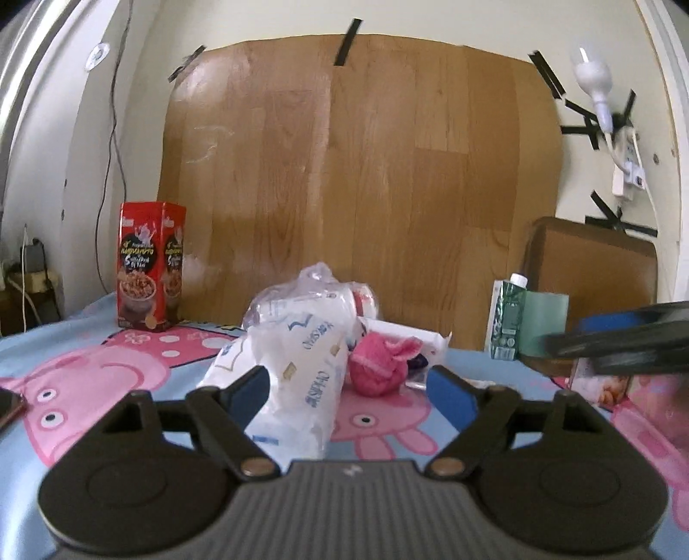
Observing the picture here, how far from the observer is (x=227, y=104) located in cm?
50.4

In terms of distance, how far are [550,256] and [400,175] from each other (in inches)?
11.68

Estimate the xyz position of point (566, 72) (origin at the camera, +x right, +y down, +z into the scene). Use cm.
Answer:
(44.2, -46.5, 43.2)

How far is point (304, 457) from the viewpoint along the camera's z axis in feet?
0.586

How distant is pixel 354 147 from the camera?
0.502 m

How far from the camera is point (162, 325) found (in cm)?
41.8

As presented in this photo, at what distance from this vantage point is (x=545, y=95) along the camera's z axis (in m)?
0.438

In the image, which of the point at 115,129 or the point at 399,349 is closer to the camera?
the point at 399,349

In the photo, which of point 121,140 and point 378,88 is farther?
point 121,140

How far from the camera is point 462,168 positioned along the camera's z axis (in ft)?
1.587

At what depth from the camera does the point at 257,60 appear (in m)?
0.483

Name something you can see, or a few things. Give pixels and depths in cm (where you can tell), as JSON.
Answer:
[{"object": "brown board", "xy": [358, 181], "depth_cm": 51.4}, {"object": "crumpled clear bag", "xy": [310, 293]}, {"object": "pink balled cloth", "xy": [377, 364], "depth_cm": 29.4}, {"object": "teal cup", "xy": [543, 323], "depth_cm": 44.1}, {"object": "white pouch", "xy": [423, 334]}, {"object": "green carton", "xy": [510, 319], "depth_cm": 45.3}]

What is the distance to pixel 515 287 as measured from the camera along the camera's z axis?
45.3cm

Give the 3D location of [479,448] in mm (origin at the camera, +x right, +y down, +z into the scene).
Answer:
(29, 35, 65)

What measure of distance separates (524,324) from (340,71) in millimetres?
536

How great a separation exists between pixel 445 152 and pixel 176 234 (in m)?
0.452

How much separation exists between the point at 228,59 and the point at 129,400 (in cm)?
68.2

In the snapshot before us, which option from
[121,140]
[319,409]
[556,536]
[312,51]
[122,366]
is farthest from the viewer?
[121,140]
